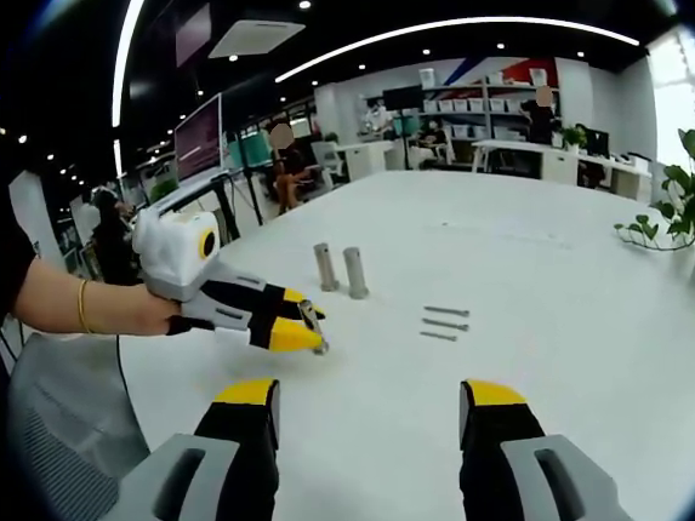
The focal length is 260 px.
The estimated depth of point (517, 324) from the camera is 23 cm.
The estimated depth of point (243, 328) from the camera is 20 cm.
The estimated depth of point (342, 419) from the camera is 18 cm.
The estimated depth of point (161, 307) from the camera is 19 cm.
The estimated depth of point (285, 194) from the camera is 230 cm.
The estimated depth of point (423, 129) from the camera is 439 cm.
